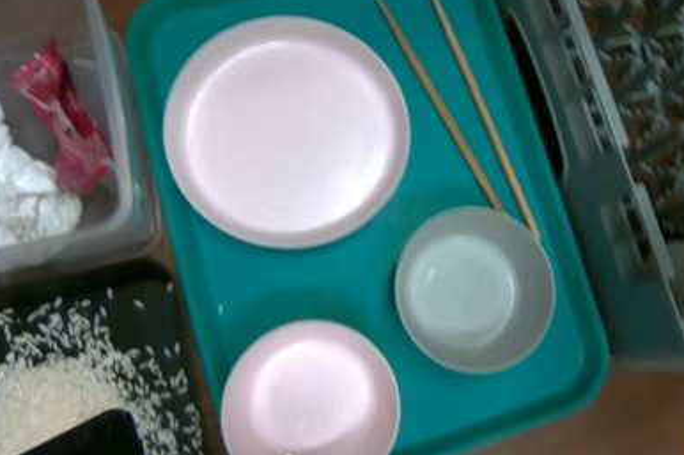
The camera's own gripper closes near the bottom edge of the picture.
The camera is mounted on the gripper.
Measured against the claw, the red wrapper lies left.
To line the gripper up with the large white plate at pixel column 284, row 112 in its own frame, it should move 4.2 inches left and 1.5 inches down.
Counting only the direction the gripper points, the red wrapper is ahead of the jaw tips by 13.7 inches.
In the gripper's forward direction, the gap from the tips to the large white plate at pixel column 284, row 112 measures 15.2 inches.
